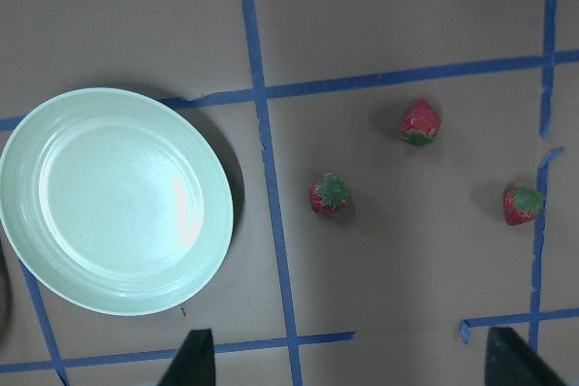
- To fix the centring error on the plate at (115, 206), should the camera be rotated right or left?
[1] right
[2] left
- [2] left
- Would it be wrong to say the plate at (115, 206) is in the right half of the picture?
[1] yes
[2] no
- [1] yes
